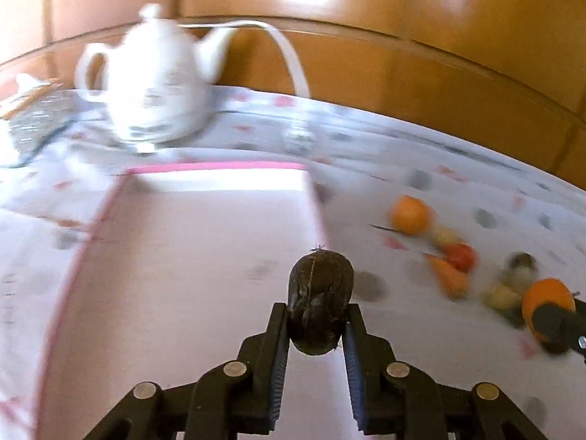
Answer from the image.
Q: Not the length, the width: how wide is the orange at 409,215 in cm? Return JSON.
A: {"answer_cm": 4.1}
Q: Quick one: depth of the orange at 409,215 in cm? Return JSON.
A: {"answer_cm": 27.1}
